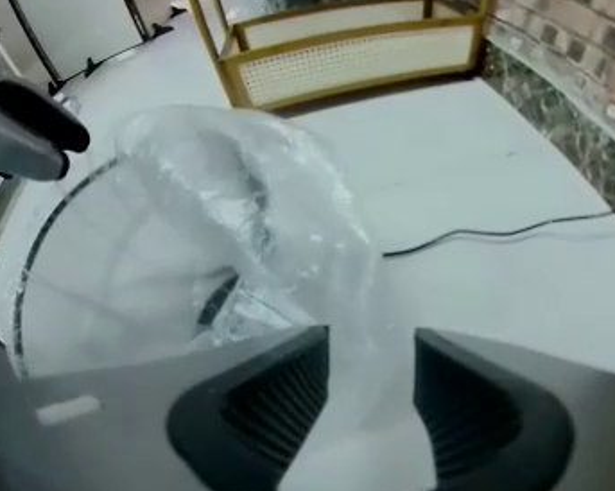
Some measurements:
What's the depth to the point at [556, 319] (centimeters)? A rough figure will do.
29 cm
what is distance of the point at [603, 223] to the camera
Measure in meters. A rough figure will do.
0.31 m
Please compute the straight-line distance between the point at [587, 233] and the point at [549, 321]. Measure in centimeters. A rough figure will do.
19 cm
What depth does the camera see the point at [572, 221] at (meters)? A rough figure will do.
0.34 m
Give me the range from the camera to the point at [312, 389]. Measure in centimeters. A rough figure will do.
11 cm
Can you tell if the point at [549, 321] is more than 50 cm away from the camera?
no
